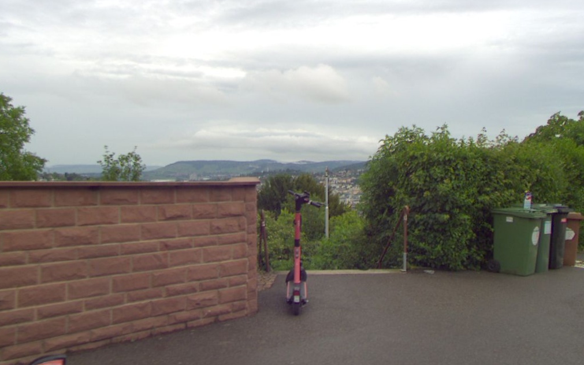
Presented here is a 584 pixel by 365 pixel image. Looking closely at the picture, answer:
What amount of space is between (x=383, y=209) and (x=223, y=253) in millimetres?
5856

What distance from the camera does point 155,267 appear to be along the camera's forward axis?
510 cm

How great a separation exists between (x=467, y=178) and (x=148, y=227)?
558cm

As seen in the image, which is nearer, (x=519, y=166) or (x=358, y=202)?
(x=519, y=166)

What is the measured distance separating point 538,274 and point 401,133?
3.45 m

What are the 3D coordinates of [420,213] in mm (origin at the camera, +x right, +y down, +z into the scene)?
(1927, 449, 8860)

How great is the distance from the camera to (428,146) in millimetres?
9509

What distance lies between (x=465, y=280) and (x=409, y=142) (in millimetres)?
2579

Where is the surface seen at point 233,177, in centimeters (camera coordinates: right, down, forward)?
(-67, -6, 638)

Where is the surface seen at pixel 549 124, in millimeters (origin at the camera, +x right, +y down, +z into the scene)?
(23838, -5180, 55607)

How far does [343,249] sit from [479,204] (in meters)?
5.04

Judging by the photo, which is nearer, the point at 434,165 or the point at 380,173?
the point at 434,165

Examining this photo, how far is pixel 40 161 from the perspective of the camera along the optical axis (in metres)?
28.5

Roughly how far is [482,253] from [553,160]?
128 inches

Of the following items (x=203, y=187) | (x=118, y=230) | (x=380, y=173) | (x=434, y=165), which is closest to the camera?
(x=118, y=230)

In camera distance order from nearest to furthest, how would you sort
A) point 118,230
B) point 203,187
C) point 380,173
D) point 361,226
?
1. point 118,230
2. point 203,187
3. point 380,173
4. point 361,226

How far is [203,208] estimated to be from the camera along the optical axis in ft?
18.2

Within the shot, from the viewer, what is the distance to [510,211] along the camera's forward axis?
9.10 m

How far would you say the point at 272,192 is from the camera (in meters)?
52.8

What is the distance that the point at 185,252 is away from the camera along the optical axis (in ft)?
17.6

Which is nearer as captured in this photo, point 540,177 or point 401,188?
point 401,188

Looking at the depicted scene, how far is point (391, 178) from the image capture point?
34.7 ft

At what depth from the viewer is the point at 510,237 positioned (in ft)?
29.9
